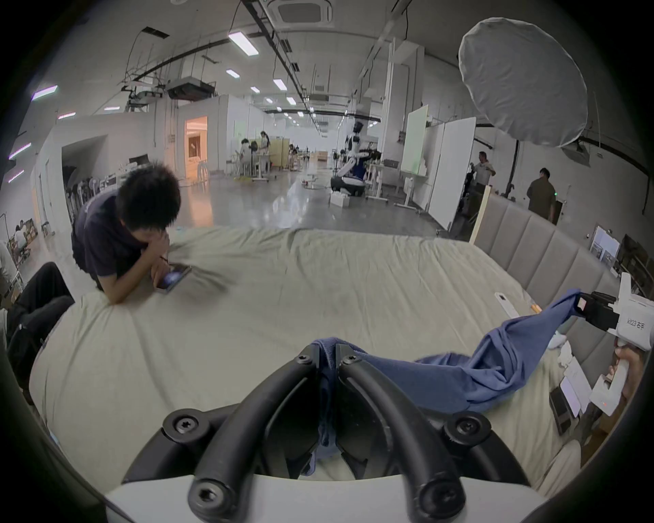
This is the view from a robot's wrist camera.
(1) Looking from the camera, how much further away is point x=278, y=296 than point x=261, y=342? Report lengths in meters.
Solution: Approximately 0.13 metres.
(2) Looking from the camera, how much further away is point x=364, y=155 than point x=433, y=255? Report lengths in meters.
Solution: Approximately 2.60 metres.
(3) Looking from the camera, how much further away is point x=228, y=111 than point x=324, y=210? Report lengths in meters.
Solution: Approximately 1.66 metres.
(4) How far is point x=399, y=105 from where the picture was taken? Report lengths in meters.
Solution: 4.11 metres or so.
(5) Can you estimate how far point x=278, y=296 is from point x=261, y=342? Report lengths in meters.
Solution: Roughly 0.15 metres.
